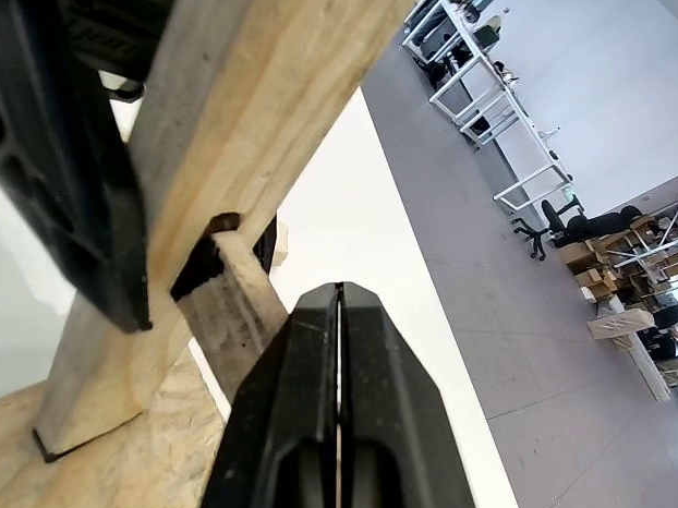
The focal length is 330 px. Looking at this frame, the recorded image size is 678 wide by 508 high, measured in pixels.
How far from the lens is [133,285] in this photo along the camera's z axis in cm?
7.1

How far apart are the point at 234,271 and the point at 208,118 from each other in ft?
0.12

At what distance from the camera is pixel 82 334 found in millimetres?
91

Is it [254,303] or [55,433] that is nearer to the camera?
[254,303]

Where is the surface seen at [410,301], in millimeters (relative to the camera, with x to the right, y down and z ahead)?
(82, 55, 376)

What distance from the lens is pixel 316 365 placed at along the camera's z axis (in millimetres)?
65

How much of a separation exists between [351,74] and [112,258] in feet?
0.20

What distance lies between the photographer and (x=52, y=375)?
10.5cm

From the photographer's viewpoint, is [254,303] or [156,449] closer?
[254,303]

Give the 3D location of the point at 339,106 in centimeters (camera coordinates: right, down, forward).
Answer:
(0.0, -3.5, 7.9)

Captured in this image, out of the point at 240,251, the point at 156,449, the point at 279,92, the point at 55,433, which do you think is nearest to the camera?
the point at 279,92

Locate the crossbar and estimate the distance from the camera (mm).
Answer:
[240, 306], 84 mm

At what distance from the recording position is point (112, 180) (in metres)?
0.06

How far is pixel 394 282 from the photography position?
37.4cm

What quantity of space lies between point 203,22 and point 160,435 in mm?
158

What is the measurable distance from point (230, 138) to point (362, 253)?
301 mm

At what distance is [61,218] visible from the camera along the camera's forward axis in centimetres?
6.4

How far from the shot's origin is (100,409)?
11.5 cm
